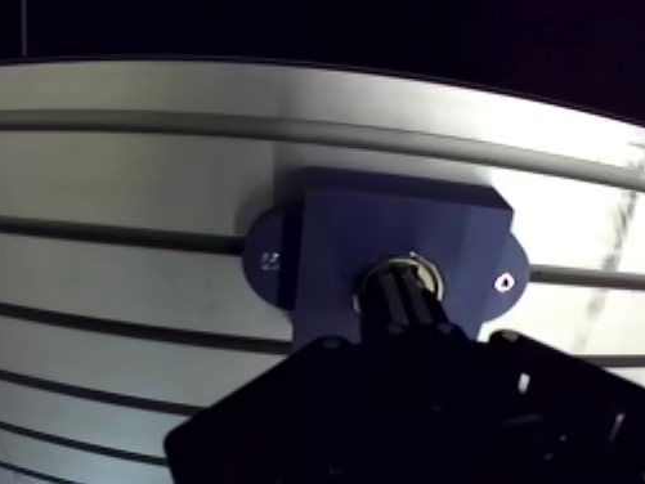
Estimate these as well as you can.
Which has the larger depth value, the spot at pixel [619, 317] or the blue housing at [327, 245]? spot at pixel [619, 317]
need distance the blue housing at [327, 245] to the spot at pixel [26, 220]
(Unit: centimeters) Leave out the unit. 14.3
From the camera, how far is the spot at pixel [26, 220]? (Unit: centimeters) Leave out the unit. 20.0
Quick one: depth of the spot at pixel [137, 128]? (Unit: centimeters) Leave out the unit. 18.2
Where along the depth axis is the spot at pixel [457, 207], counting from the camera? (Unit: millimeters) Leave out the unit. 166
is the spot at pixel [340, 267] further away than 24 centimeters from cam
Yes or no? No.
